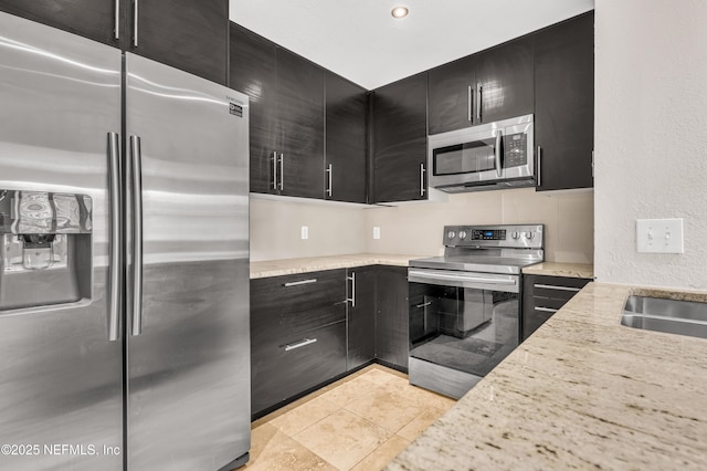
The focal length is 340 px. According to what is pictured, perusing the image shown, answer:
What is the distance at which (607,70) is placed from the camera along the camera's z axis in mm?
1366

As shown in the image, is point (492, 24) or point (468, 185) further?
point (468, 185)

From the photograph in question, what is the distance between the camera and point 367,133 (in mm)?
2986

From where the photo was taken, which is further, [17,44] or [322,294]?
[322,294]

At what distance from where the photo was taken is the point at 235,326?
1.61 m

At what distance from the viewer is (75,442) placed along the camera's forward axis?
1148mm

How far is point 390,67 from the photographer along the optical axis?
2.60m

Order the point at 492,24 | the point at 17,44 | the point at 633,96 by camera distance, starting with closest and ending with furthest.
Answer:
the point at 17,44, the point at 633,96, the point at 492,24

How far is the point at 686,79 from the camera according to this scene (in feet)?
3.94

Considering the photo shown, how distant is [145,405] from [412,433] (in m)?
1.34

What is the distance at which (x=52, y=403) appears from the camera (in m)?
1.11

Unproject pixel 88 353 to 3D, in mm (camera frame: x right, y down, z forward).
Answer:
(-903, 401, 1175)

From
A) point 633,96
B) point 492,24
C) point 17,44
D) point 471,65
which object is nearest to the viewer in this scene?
point 17,44

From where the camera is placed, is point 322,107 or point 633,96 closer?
point 633,96

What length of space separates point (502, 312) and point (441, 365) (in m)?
0.59

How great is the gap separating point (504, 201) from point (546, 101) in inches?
30.1

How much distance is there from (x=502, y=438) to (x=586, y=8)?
2439 mm

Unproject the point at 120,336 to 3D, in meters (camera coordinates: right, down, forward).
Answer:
(-0.84, 0.36, 1.24)

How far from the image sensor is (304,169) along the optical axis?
96.0 inches

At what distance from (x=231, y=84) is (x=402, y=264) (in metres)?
1.64

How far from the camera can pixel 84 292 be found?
1188 mm

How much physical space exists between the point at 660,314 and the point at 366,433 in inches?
58.4

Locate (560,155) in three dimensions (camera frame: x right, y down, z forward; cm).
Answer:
(126, -49, 209)
